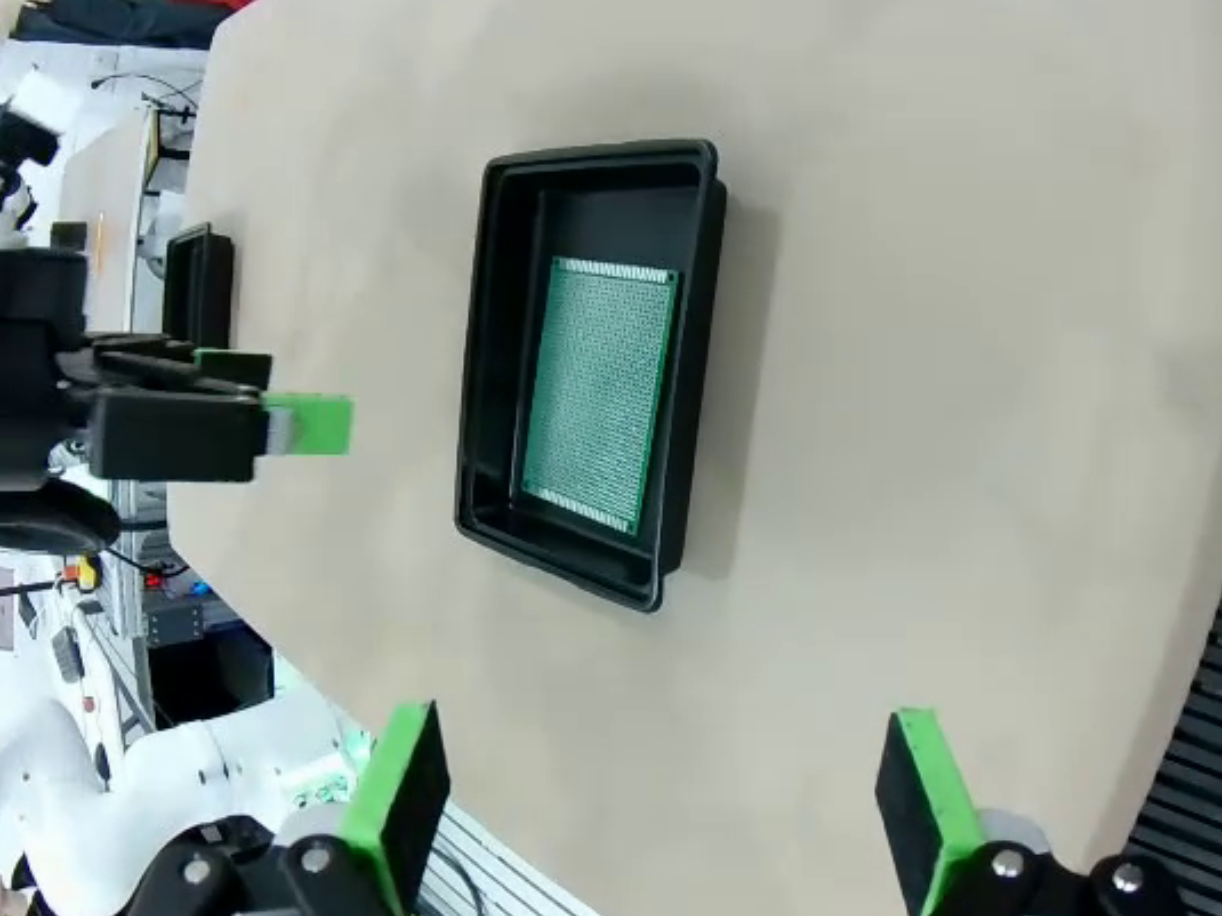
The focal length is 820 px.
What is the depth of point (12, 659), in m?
2.36
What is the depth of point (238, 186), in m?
0.65
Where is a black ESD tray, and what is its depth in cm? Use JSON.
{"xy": [642, 202], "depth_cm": 35.2}
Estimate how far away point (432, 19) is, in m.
0.45
